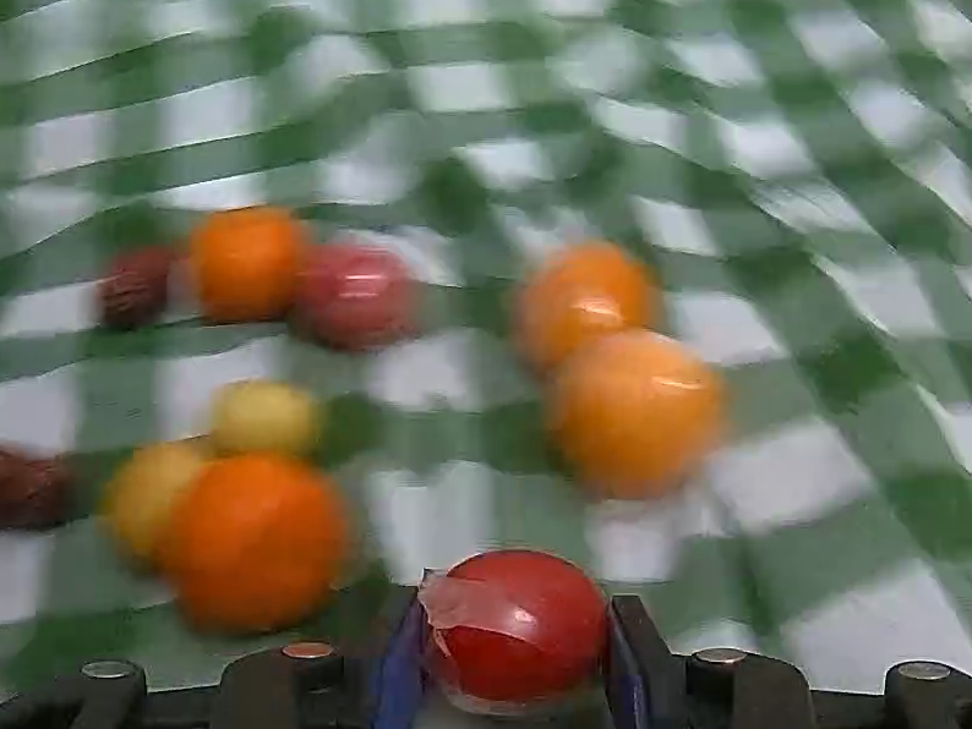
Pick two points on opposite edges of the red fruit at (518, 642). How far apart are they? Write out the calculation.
Physical span ≈ 2.4 cm
Edge pixels: (506, 549), (526, 703)
Span in pixels = √((526 − 506)² + (703 − 549)²) = 155 px
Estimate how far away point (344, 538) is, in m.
0.179
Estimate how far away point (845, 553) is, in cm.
17.7
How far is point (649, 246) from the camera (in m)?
0.268
